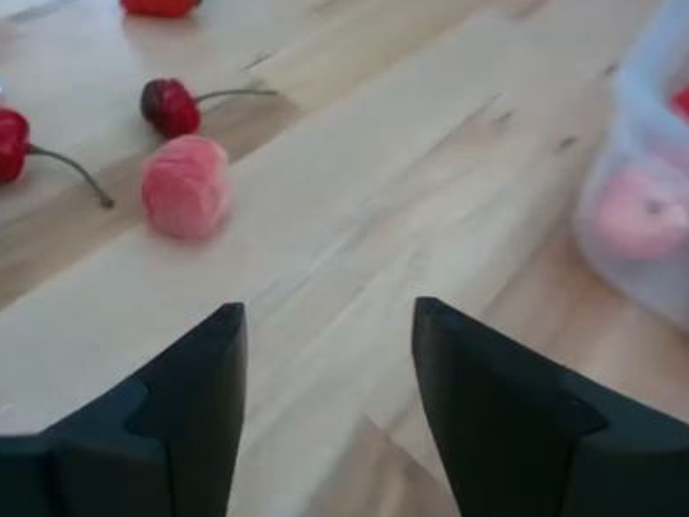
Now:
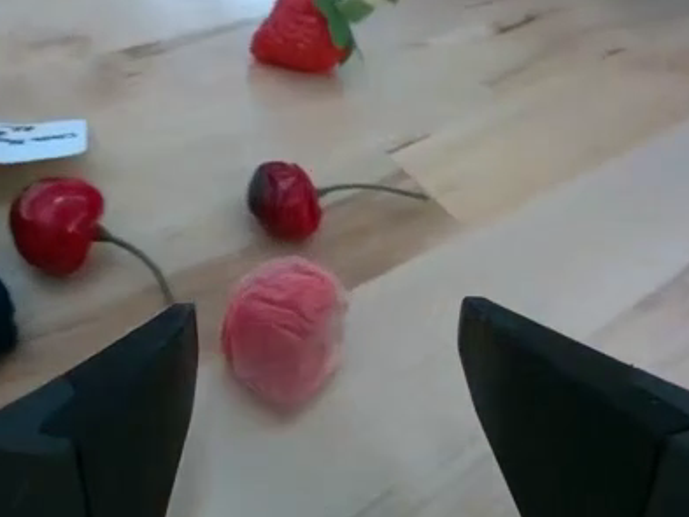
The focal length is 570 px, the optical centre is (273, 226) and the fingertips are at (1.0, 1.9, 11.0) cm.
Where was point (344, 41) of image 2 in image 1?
out of view
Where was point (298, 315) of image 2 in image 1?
[195, 166]
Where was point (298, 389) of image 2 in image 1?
[203, 222]
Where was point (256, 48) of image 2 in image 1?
[124, 1]
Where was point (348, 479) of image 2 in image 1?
[247, 277]
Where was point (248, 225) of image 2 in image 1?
[145, 131]
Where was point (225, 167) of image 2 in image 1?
[117, 95]
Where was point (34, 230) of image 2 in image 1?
out of view
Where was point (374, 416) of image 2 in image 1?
[261, 238]
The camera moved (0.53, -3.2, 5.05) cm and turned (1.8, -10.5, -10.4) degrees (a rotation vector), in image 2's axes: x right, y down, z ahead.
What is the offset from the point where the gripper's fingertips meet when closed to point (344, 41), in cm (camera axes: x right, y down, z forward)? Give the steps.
Same point in image 1: out of view, so can't triangulate
Depth by eye ≈ 20.0 cm
Right of the camera = (x - centre x) × depth / focal length = (344 - 273) × 20.0 / 570 = 2.5 cm
Down from the camera = (y - centre y) × depth / focal length = (41 - 226) × 20.0 / 570 = -6.5 cm
Offset = (right, down, depth) - fingertips = (2.5, -6.5, 20.0) - (1.0, 1.9, 11.0) = (1.5, -8.4, 9.0) cm
Between the fingers? no
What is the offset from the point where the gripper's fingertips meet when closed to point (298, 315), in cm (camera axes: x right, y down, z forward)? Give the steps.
Same point in image 1: (195, 166)
Lens distortion: small
Corrected for the turn = (195, 166) rotated by (-1.8, 10.5, 10.4) degrees = (310, 181)
Parallax in y = 181 - 315 = -134 px
Pixels from centre = 181 - 226 = -45 px
Depth = (focal length × move down - pixels from centre × move ahead) / parallax = (570 × (-3.2) - (-45) × 5.05) / (-134) = (-1824 - (-227.25)) / (-134) = -1596.75 / (-134) = 11.9 cm
Right of the camera = (x - centre x) × depth / focal length = (298 - 273) × 11.9 / 570 = 0.5 cm
Down from the camera = (y - centre y) × depth / focal length = (315 - 226) × 11.9 / 570 = 1.9 cm
Offset = (right, down, depth) - fingertips = (0.5, 1.9, 11.9) - (1.0, 1.9, 11.0) = (-0.5, 0.0, 0.9) cm
Between the fingers? maybe
